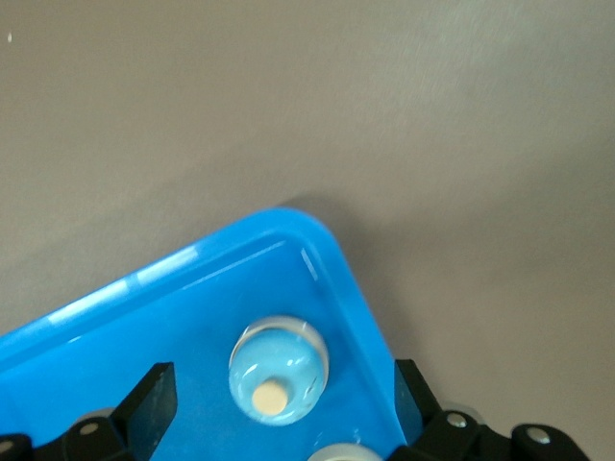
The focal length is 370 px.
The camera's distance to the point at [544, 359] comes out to 238 mm.
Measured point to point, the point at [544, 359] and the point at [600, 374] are 36 mm apart.
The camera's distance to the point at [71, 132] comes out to 239 mm.
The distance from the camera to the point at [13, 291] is 261 mm.
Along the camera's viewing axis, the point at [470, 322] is 238 mm out.
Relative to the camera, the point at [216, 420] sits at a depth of 262 mm.
